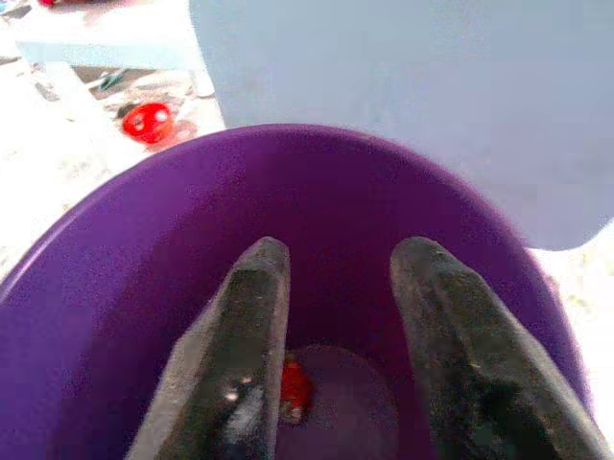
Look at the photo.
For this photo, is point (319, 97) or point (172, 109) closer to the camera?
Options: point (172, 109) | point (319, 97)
point (319, 97)
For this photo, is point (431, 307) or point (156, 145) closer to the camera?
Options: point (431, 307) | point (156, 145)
point (431, 307)
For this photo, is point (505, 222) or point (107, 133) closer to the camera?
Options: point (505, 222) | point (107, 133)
point (505, 222)
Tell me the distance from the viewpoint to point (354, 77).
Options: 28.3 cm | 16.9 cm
28.3 cm
